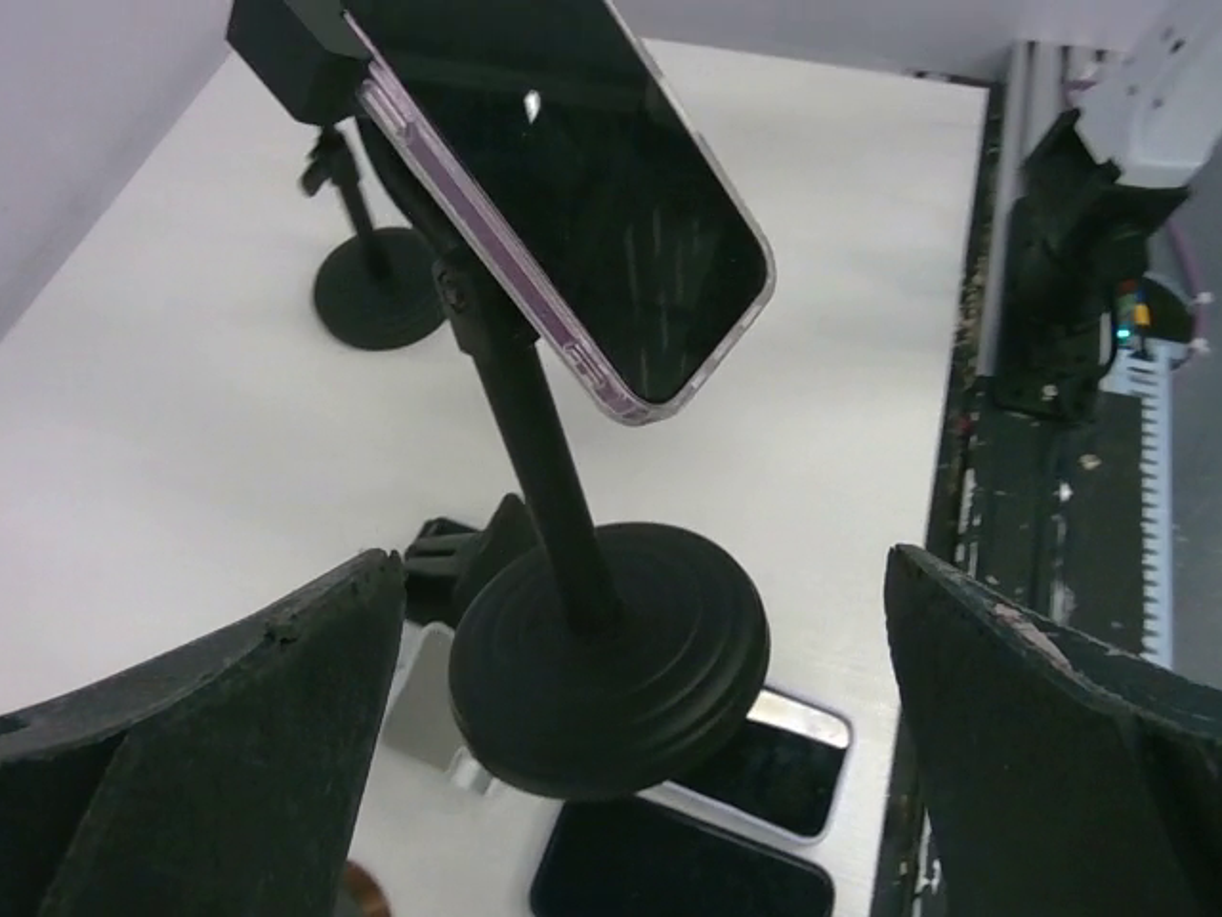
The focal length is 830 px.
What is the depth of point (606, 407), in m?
0.188
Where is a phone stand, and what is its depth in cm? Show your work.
Location: (377, 304)
Edge pixels: (345, 138), (386, 348)
Size in pixels = √((386 − 345)² + (348 − 138)²) = 214 px
True size ≈ 15.3 cm
Depth = focal length × true size / size in pixels = 830 × 15.3 / 214 = 59.3 cm
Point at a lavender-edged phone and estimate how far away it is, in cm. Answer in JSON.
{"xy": [516, 96], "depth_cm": 17.3}
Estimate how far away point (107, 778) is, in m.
0.067
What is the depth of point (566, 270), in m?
0.178
